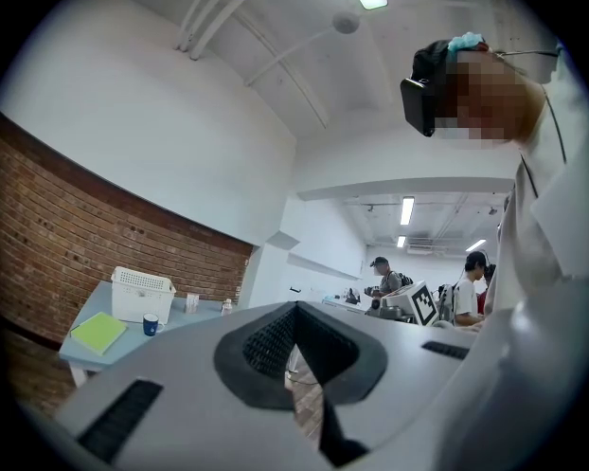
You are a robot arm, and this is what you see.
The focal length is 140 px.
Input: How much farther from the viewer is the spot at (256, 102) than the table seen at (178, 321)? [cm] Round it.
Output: 64 cm
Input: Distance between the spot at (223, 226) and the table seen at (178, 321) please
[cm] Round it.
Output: 79 cm
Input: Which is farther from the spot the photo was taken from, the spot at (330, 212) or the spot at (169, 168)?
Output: the spot at (330, 212)
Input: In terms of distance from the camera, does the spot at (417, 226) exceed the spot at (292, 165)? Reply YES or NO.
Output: YES
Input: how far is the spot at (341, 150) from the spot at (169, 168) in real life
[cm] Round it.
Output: 164 cm
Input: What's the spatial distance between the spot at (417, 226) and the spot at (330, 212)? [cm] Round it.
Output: 298 cm
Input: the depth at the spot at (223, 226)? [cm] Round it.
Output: 116 cm
